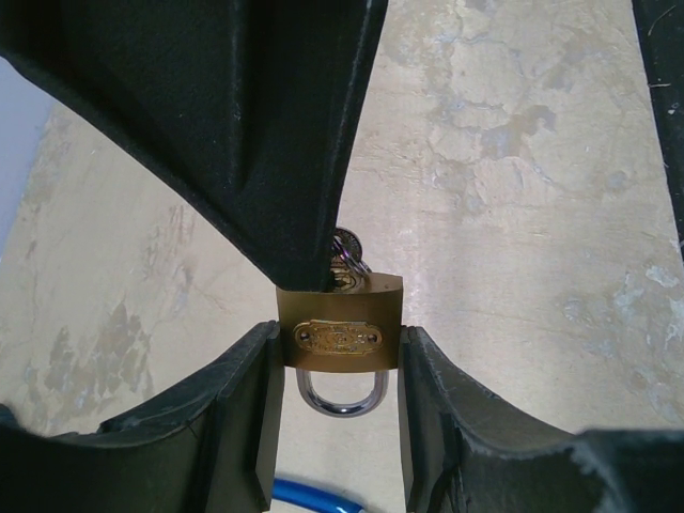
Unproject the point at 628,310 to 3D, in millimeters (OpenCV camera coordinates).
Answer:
(145, 27, 223)

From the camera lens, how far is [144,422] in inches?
2.84

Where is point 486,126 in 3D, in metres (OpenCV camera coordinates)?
(0.096, -0.086, 0.299)

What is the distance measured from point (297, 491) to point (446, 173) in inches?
8.65

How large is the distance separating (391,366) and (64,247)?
50.4cm

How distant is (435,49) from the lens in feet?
1.129

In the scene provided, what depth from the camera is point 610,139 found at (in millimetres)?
255

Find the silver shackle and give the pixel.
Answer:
(340, 399)

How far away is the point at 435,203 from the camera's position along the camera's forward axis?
0.300m

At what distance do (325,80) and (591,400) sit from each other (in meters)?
0.209

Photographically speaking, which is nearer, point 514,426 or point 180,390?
point 514,426

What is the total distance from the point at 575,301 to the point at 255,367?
0.196 m

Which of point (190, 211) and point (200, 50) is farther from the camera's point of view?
point (190, 211)

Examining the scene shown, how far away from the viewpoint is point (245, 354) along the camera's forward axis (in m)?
0.111

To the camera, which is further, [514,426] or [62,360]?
[62,360]

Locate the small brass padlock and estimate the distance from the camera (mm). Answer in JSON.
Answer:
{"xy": [340, 326], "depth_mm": 134}

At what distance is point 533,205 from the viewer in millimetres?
266

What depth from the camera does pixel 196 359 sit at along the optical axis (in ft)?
1.191

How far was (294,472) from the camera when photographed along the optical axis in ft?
0.944
